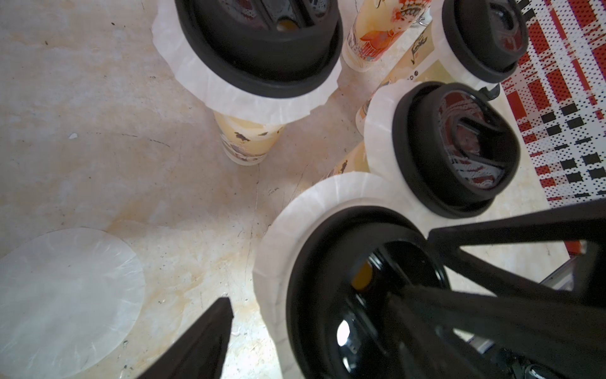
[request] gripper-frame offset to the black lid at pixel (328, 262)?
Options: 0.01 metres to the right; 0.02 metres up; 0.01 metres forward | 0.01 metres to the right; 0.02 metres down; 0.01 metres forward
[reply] 0.01 metres to the right; 0.02 metres up; 0.01 metres forward
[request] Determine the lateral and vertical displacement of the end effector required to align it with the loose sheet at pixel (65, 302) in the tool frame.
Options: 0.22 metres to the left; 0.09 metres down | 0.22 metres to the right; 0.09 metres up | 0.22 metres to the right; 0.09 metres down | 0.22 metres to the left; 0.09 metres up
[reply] 0.22 metres to the left; 0.09 metres down
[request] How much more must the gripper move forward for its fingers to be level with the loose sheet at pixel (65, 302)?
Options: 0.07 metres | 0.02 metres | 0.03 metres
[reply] 0.07 metres
